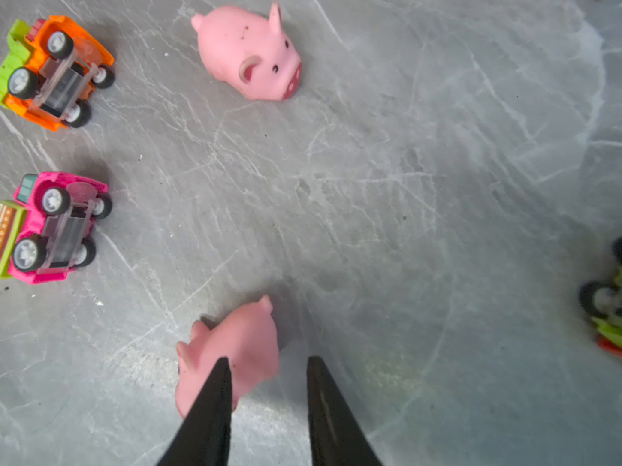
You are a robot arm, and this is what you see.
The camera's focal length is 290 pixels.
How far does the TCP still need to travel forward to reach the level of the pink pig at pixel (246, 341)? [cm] Approx. 1.7 cm
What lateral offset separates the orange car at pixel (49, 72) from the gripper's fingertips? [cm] 9.6 cm to the left
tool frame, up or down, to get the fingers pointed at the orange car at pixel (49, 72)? Up
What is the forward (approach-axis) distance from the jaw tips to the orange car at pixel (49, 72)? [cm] Approx. 8.0 cm
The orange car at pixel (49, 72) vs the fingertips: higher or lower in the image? Higher
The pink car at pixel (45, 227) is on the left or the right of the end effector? Left
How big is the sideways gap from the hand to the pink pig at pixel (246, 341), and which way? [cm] 0.8 cm to the left
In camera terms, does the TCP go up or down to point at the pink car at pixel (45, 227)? Up
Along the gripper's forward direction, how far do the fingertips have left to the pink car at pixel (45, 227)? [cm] Approx. 4.2 cm
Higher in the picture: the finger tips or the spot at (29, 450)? The finger tips
